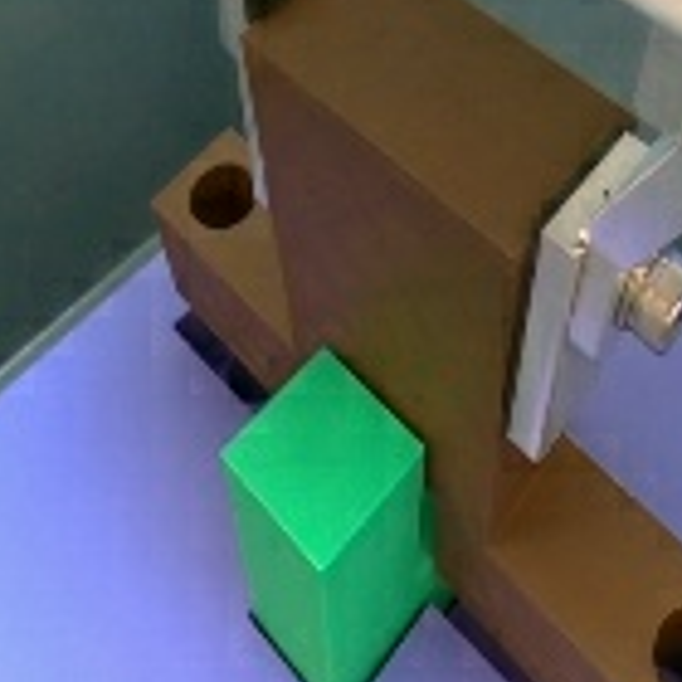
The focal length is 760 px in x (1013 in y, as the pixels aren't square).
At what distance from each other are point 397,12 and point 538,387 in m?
0.05

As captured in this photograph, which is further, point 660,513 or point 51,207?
point 51,207

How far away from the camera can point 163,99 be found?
0.34 metres

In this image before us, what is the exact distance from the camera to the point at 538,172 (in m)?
0.11

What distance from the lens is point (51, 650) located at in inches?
7.59

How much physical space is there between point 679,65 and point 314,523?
0.09m

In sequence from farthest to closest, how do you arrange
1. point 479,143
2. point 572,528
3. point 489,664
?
point 489,664 > point 572,528 > point 479,143

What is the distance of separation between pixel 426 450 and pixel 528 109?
59 mm

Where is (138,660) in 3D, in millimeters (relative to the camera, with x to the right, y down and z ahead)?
(-51, 61, 191)

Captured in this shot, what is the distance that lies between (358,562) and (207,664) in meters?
0.06

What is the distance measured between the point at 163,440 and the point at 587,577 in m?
0.12

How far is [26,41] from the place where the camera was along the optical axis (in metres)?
0.29

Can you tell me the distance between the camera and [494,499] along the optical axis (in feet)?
0.48

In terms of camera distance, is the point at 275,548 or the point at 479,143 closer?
the point at 479,143

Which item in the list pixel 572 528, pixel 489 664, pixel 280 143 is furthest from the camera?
pixel 489 664

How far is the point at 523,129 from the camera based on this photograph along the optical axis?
0.389 feet

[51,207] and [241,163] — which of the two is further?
[51,207]

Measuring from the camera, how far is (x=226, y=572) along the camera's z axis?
20.2cm

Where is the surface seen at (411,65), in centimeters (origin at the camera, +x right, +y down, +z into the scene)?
(1.2, -3.4, 12.8)

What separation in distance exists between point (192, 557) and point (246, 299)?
5.5cm

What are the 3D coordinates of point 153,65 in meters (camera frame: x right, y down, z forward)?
(-0.078, -0.086, 0.330)

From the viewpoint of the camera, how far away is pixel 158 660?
0.625ft

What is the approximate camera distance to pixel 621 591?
0.15m
